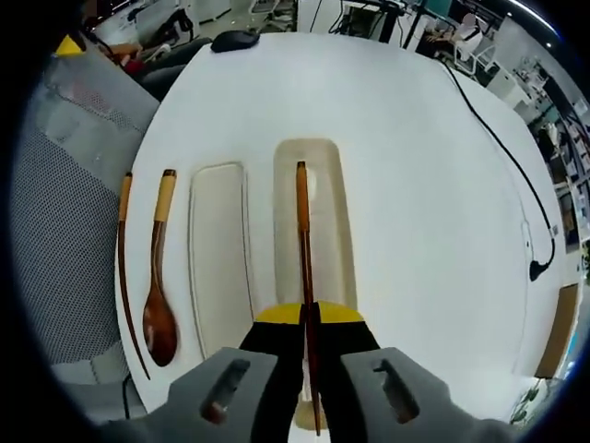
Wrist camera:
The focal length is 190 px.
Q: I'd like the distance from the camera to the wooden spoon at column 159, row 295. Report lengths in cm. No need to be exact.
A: 12 centimetres.
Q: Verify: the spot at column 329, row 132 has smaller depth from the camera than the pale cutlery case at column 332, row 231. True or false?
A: False.
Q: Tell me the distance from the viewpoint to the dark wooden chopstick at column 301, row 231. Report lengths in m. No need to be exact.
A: 0.15 metres.
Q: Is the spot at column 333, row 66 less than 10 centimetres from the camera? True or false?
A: False.
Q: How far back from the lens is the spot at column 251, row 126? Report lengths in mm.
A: 182 millimetres.
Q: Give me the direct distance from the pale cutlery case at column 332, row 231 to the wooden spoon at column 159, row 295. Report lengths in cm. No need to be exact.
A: 16 centimetres.
